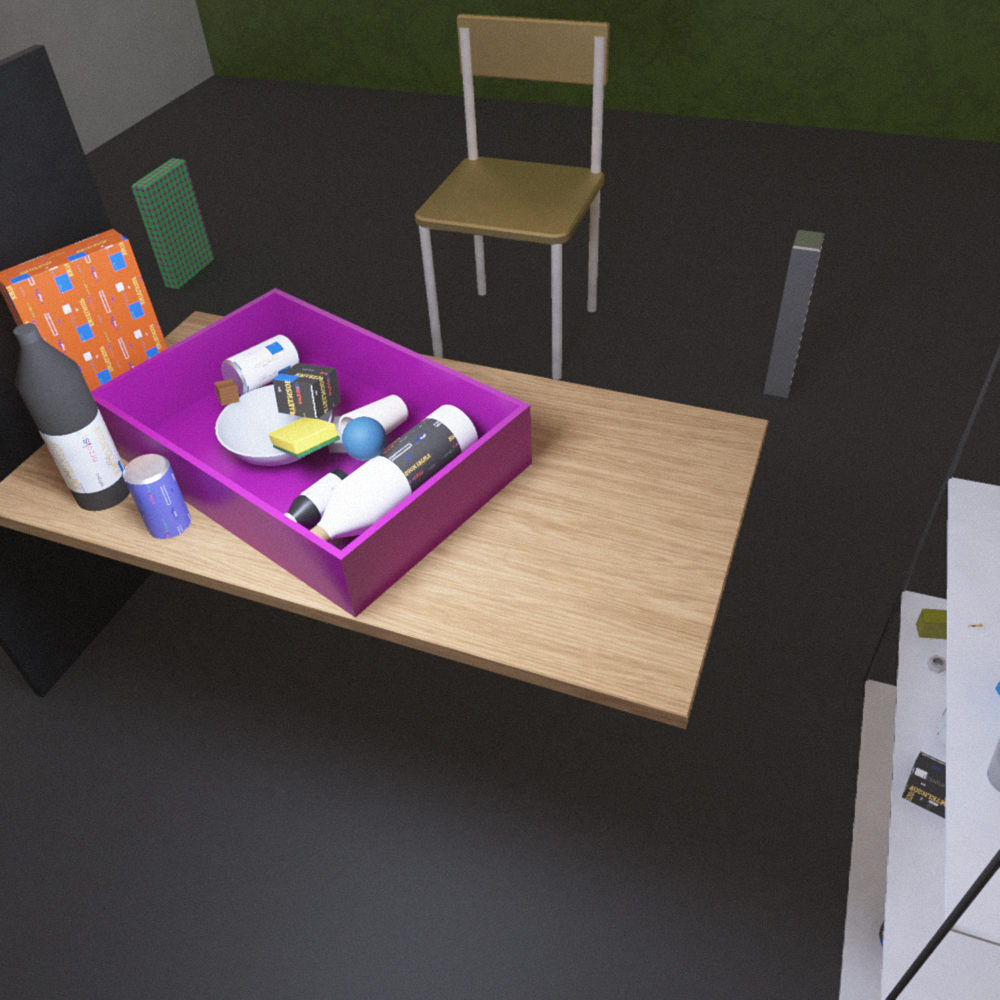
How much distance separates the camera from the block @ <227, 392>? Reply in plain English. Relative to the camera, the block @ <227, 392> sits at a depth of 1.48 m.
What is the direct line distance between the can @ <260, 363> and the spot at <733, 148>? Reply in plain English. The distance from the can @ <260, 363> to the spot at <733, 148> is 2.89 m.
What is the Euclidean distance between the spot at <948, 821> and the box @ <88, 305>? Reply in plain English. Measured point to point, the spot at <948, 821> and the box @ <88, 305> are 1.41 m apart.
Do you think the ball @ <364, 438> or the can @ <260, 363> is closer to the camera? Reply in plain English. Comparing the ball @ <364, 438> with the can @ <260, 363>, the nearer to the camera is the ball.
How far into the scene is the box @ <88, 305>, counting from the camera? Reply in plain English. Relative to the camera, the box @ <88, 305> sits at a depth of 1.42 m.
Nearer to camera: the spot at <948, 821>, or the spot at <62, 394>? Reply in plain English. From the camera's viewpoint, the closer of the spot at <948, 821> and the spot at <62, 394> is the spot at <948, 821>.
